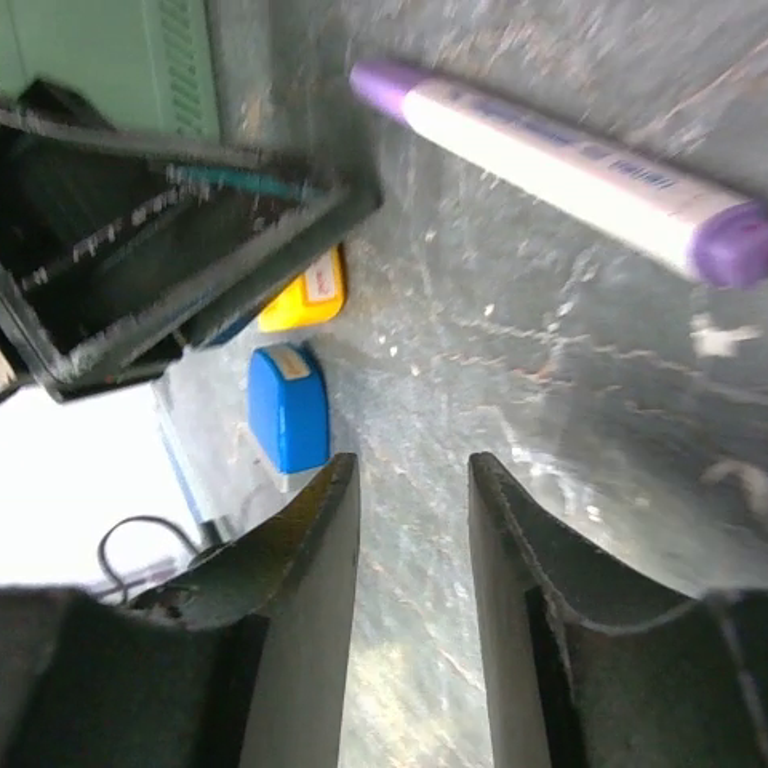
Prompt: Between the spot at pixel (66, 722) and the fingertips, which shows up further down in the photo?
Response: the spot at pixel (66, 722)

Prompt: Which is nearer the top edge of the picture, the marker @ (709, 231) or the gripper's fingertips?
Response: the marker @ (709, 231)

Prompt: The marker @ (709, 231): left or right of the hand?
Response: right

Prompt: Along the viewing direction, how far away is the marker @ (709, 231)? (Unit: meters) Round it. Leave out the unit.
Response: 0.10

